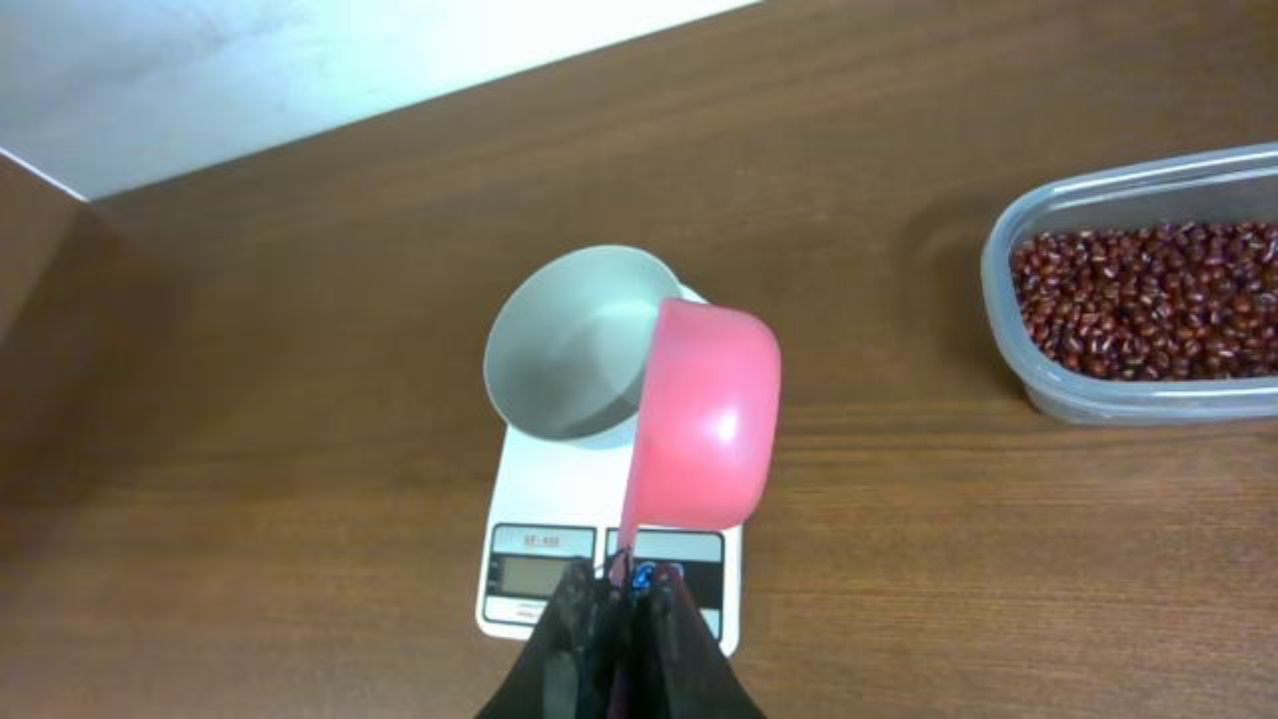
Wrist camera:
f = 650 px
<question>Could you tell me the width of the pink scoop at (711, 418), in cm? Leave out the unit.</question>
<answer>2.3</answer>
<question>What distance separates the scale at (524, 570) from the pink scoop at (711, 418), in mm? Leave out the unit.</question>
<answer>302</answer>
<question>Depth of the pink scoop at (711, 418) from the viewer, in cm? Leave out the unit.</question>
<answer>10.6</answer>
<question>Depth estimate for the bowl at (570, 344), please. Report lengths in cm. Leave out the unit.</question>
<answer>40.9</answer>
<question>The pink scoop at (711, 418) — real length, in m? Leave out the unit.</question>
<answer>0.039</answer>
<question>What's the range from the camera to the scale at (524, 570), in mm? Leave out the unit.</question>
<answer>376</answer>
